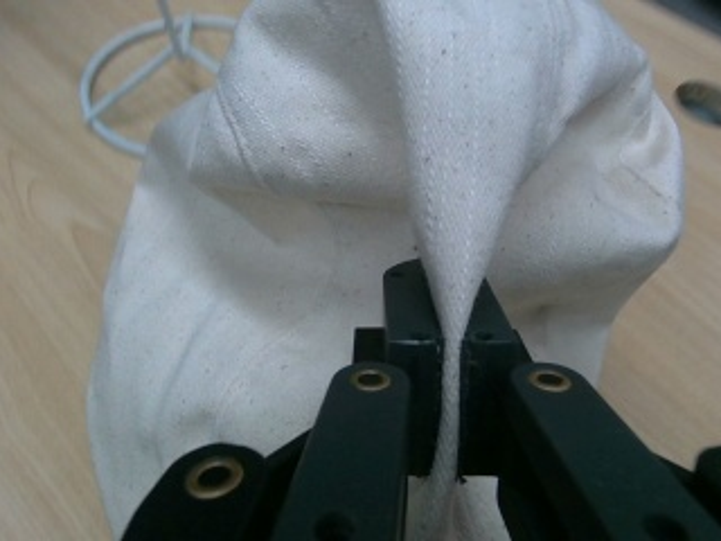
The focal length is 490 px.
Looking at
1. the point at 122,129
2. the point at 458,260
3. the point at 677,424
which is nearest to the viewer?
the point at 458,260

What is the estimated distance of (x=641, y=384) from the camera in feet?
0.773

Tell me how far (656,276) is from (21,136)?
0.383m

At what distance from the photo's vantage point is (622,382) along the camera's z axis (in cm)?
23.6

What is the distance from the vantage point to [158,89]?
0.329 m

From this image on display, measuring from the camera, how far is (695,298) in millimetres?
262

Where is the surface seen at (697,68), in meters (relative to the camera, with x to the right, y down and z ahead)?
(0.265, -0.158, 0.368)

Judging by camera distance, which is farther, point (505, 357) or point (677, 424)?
point (677, 424)

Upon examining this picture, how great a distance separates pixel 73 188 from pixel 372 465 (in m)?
0.290

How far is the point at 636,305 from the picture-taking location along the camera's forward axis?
0.849 ft

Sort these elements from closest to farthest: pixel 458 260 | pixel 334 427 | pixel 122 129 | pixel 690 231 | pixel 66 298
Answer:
pixel 334 427, pixel 458 260, pixel 66 298, pixel 690 231, pixel 122 129

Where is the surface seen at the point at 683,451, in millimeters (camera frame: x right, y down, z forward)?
(152, 85, 219)

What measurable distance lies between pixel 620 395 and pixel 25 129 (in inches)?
14.54

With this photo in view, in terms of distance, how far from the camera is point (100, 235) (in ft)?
0.884

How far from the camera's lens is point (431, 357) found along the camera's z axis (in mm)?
82

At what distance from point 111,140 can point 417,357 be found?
285 mm

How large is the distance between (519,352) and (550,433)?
2.3cm

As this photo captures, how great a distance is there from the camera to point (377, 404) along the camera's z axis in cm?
6.7

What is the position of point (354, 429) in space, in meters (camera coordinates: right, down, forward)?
(-0.001, 0.020, 0.063)

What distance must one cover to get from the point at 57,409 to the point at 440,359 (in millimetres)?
208

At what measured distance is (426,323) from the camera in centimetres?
8.7

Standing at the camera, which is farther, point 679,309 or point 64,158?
point 64,158

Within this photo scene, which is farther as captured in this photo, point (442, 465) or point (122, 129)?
point (122, 129)
